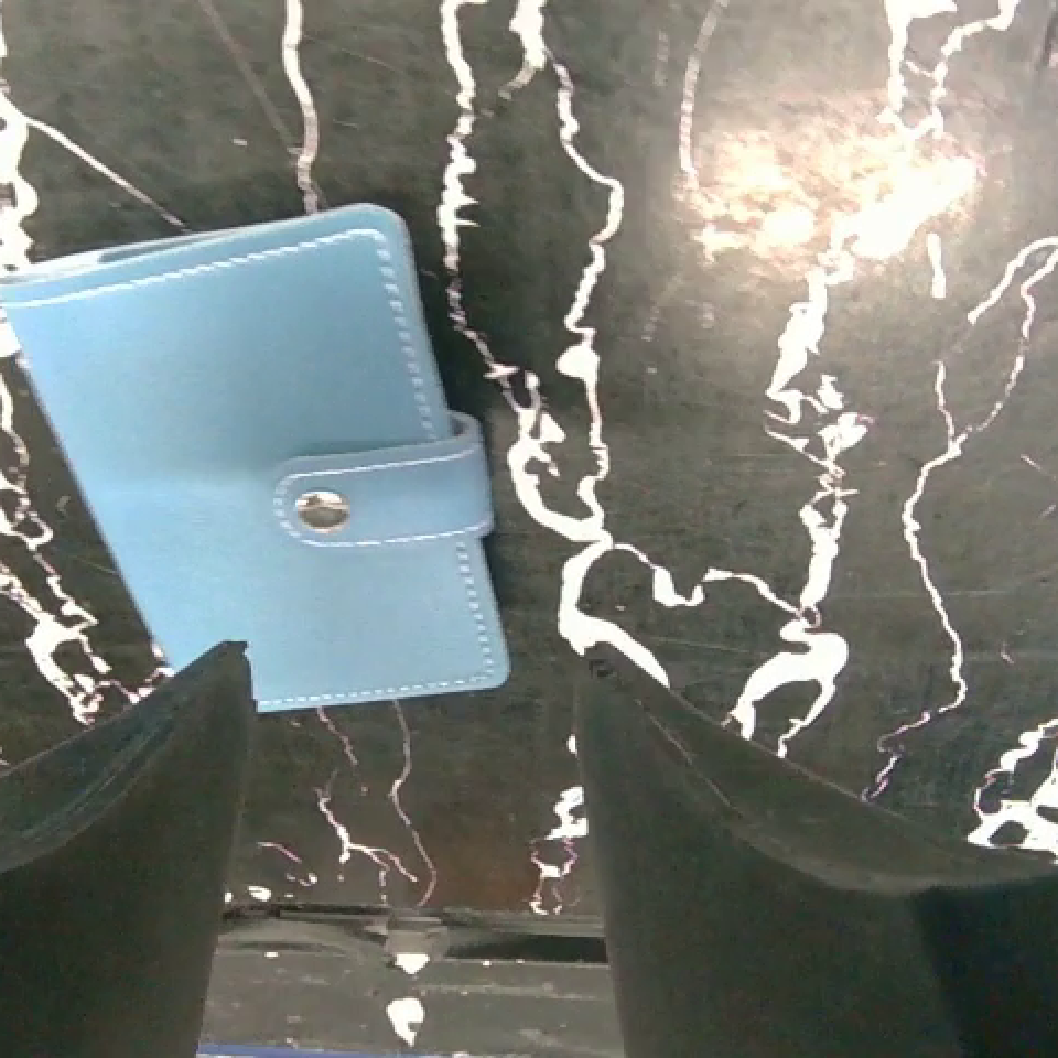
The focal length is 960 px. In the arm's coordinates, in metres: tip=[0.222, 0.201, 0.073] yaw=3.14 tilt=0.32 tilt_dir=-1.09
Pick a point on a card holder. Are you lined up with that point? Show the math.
Card holder: pixel (274, 457)
Where the gripper would land: (442, 520)
Offset right in the picture ≈ -0.032 m
Offset up in the picture ≈ 0.011 m
Picture right, in the arm's axes = (cos(yaw), sin(yaw)) = (cos(3.14), sin(3.14)) = (-1.000, 0.002)
Picture up, in the arm's axes = (-sin(yaw), cos(yaw)) = (-0.002, -1.000)
Move = offset right × picture right + offset up × picture up = -0.032 × (-1.000, 0.002) + 0.011 × (-0.002, -1.000) = (0.032, -0.011) m
New position = tip + move = (0.222, 0.201) + (0.032, -0.011) = (0.254, 0.190) m
Distance to move = √(0.032² + (-0.011)²) = 0.034 m
Lined up (within 0.02 m)? 0.034 ≥ 0.02, so no
